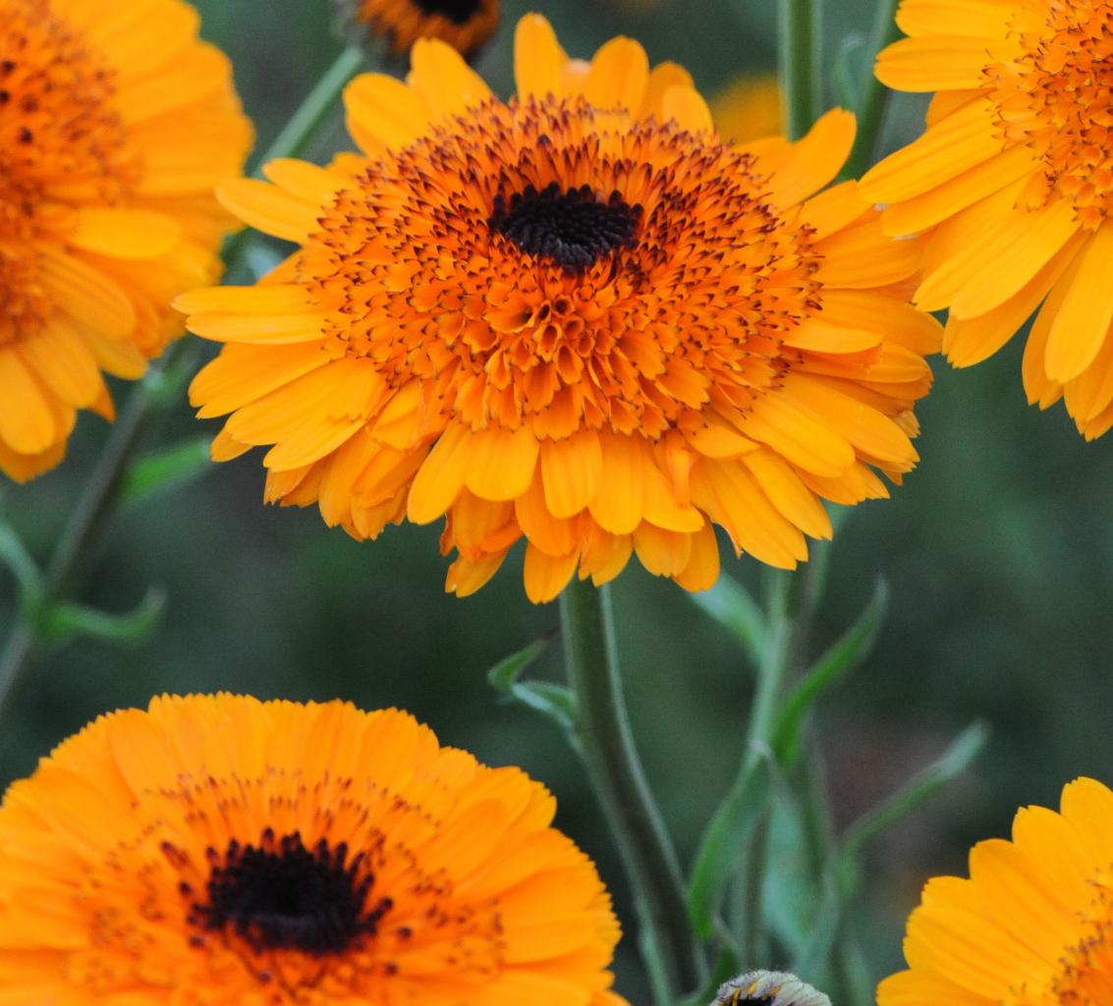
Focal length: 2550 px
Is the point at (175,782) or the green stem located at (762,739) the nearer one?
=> The point at (175,782).
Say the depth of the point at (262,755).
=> Approx. 233 millimetres.
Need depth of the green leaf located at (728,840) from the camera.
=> Approx. 257 millimetres.
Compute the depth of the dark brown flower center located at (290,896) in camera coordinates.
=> Approx. 219 millimetres.
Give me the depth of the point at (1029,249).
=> Approx. 242 millimetres.
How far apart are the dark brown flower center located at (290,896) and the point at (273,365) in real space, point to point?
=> Approx. 57 millimetres.
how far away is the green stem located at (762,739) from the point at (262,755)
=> Approx. 66 millimetres.
